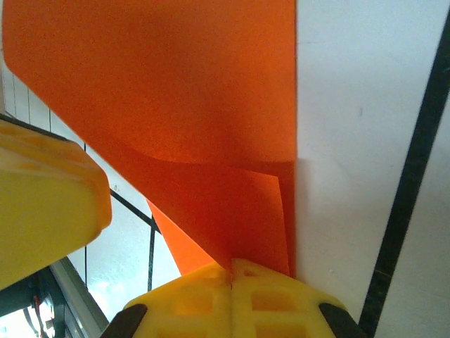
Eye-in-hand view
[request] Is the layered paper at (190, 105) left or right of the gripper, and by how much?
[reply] left: 14mm
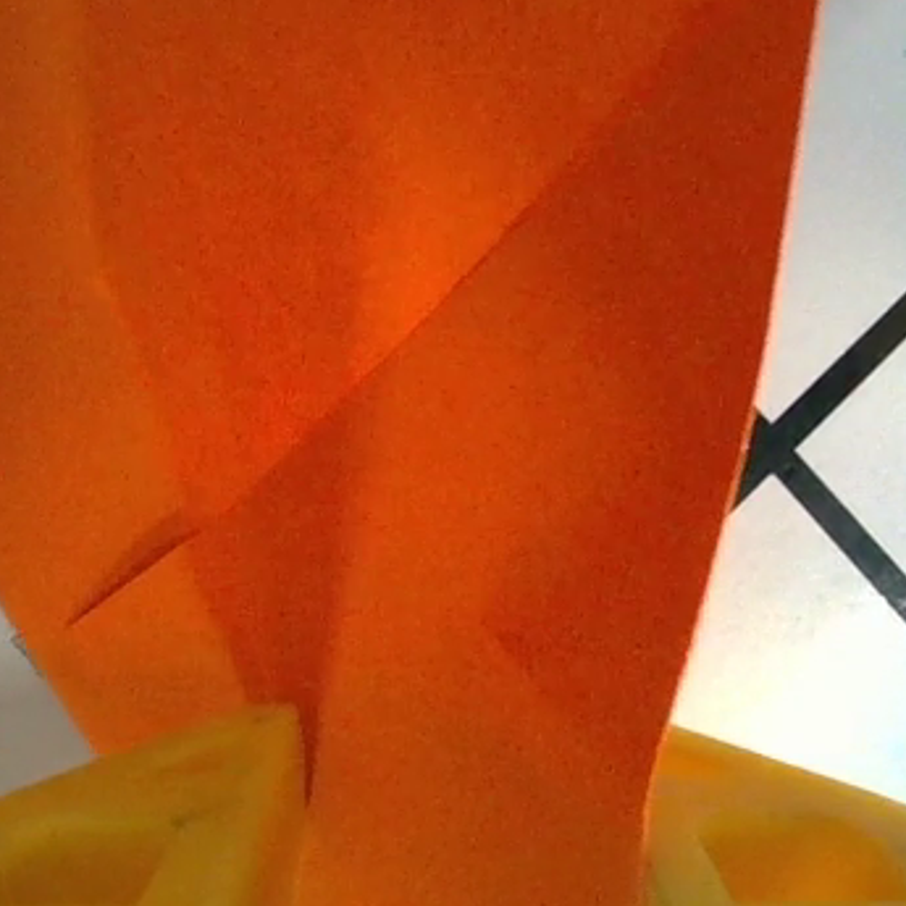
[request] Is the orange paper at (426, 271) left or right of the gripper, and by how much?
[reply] left: 1mm
